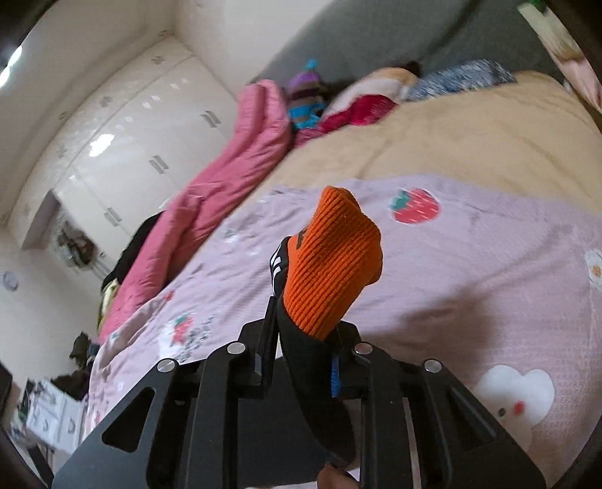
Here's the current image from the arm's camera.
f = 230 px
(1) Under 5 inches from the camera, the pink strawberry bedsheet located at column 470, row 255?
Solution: no
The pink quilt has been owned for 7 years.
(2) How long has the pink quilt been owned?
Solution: 7 years
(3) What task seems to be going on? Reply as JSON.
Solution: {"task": "handling a knitted garment over a bed", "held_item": "dark knitted item with an orange ribbed end", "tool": "black gripper"}
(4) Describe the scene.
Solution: A black gripper holds a dark knitted item with an orange ribbed end above a bed. The bed has a pale lilac sheet with printed strawberries and flowers, with a pink quilt and some bundled fabrics further back. White cabinets stand behind it, and the view is tilted.
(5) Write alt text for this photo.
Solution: A black gripper holds a black and orange knitted item over a bed in a bedroom.
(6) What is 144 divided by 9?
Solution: 144 divided by 9 is 16.
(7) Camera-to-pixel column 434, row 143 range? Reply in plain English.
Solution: Looks like 13.3 inches.
